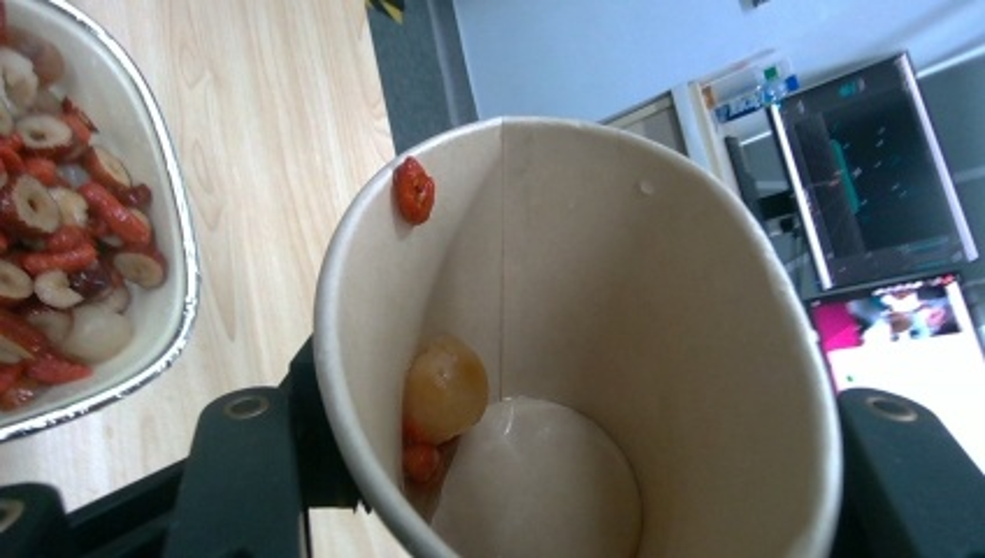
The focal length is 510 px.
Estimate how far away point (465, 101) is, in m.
1.675
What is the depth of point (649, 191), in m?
0.100
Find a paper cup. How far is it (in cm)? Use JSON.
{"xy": [581, 338], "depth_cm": 13.6}
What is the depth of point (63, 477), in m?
0.236
